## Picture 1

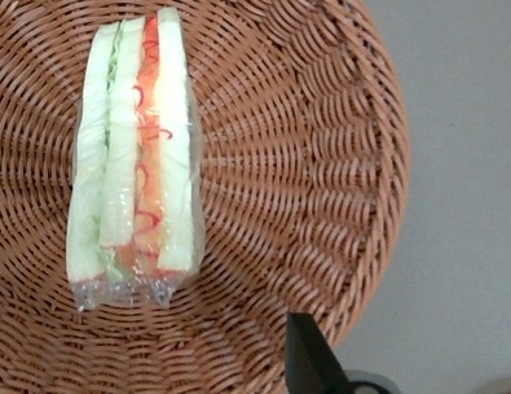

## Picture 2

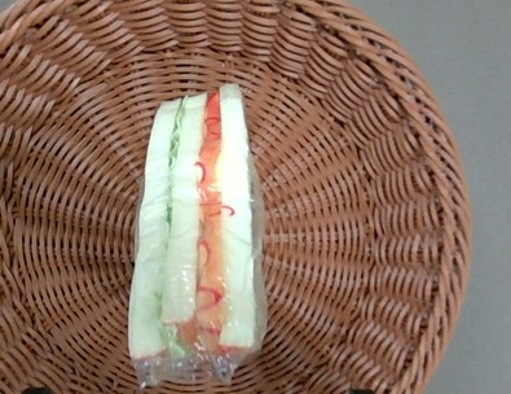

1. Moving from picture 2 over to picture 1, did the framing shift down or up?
down
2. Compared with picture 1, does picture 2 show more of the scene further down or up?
up
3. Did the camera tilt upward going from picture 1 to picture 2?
yes
